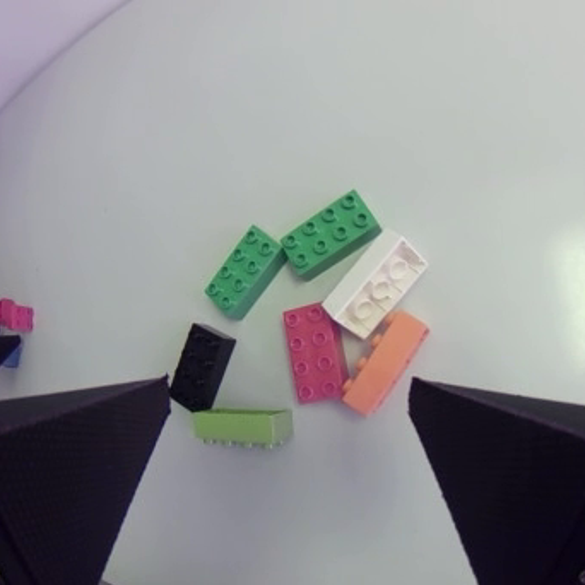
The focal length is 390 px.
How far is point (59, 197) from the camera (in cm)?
44.1
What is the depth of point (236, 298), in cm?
27.3
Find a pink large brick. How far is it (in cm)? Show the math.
Pixel: (315, 344)
Endpoints: (308, 306), (324, 399)
Span in the image = √((324 − 308)² + (399 − 306)²) = 94 px
Actual span ≈ 5.9 cm
Depth = focal length × actual span ÷ span in the image = 390 × 5.9 ÷ 94 = 24.5 cm
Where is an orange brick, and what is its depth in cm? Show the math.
Pixel: (380, 368)
Endpoints: (354, 407), (412, 317)
Span in the image = √((412 − 354)² + (407 − 317)²) = 107 px
Actual span ≈ 6.1 cm
Depth = focal length × actual span ÷ span in the image = 390 × 6.1 ÷ 107 = 22.2 cm
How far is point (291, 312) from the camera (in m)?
0.255
